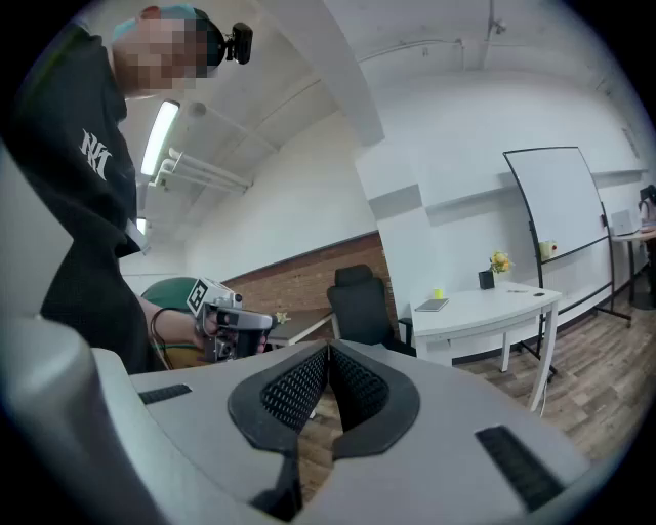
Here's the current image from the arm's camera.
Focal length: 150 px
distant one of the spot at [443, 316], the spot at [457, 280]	the spot at [457, 280]
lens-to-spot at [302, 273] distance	184 centimeters
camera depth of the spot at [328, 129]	152 centimeters
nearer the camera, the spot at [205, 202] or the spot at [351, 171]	the spot at [351, 171]
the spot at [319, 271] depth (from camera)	175 centimeters
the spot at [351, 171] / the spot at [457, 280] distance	144 centimeters
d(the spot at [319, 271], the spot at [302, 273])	23 centimeters
